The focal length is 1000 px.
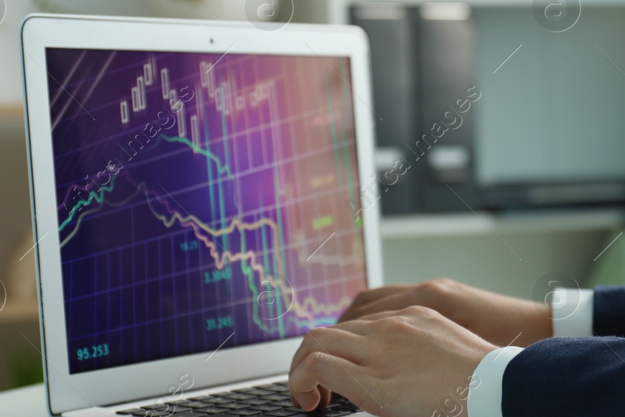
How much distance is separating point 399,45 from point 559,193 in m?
0.47

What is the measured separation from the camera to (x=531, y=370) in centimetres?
63

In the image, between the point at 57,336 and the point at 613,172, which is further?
the point at 613,172

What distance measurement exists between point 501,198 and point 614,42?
0.58 meters

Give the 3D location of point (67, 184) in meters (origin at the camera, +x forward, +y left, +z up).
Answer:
(0.78, 0.18, 0.02)

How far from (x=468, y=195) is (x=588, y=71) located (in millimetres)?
559

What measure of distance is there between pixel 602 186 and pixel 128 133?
1.46 meters

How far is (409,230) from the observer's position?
196 centimetres

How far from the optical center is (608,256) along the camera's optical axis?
2.17m

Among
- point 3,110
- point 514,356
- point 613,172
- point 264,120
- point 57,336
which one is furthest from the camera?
point 613,172

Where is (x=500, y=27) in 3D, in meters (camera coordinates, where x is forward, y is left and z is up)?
(2.25, -0.43, 0.41)

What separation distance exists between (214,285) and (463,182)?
1.19 m

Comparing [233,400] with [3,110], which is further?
[3,110]

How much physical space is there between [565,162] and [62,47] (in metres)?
1.73

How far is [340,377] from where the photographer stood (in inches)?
27.3

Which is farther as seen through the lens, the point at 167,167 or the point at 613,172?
the point at 613,172

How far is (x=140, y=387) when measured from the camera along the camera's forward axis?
0.81m

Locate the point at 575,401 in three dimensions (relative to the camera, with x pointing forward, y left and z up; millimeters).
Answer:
(606, -160, -118)

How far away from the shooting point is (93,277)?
0.79 metres

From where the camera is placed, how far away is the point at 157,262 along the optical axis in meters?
0.83

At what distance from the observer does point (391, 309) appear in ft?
2.76

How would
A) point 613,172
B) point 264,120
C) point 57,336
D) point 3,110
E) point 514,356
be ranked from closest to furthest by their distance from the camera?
point 514,356 < point 57,336 < point 264,120 < point 3,110 < point 613,172

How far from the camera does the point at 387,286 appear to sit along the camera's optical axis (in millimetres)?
854
